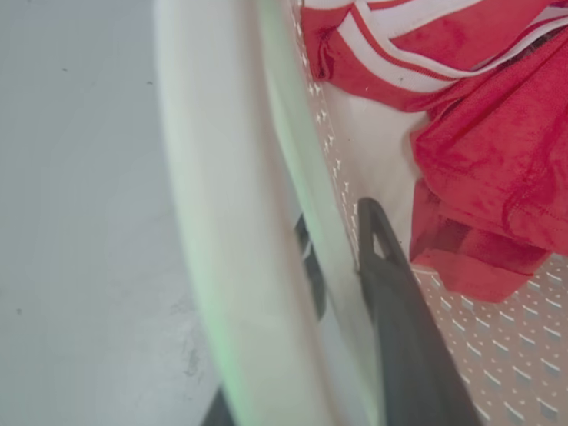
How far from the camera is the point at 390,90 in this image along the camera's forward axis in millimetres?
195

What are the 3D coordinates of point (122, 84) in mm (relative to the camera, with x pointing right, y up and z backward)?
(-92, 75, -230)

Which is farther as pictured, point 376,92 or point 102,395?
point 102,395

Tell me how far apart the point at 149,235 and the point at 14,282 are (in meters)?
0.095

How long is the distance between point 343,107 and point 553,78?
109mm

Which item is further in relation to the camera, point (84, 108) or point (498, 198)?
point (84, 108)

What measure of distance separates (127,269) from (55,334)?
0.069 m

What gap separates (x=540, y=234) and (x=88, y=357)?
0.295 m

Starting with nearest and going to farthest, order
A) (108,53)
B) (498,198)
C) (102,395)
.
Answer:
(498,198) < (108,53) < (102,395)

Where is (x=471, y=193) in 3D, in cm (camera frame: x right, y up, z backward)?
(9.9, 1.0, -18.7)

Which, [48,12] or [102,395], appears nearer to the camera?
[48,12]

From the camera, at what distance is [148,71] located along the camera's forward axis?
227 millimetres

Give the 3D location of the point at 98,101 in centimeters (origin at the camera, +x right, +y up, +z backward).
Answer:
(-10.6, 6.5, -23.5)

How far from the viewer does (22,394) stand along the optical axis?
11.73 inches

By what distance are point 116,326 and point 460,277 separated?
0.731 ft

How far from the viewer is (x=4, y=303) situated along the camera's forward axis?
0.277 metres

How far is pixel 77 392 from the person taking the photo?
29.2 centimetres

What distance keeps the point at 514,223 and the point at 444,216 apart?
3.7 cm

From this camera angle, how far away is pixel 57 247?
262 mm

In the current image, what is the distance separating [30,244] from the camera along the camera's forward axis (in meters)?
0.263

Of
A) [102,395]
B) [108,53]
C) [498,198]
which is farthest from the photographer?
[102,395]

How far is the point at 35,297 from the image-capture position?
0.273 meters

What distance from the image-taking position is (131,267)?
0.262m
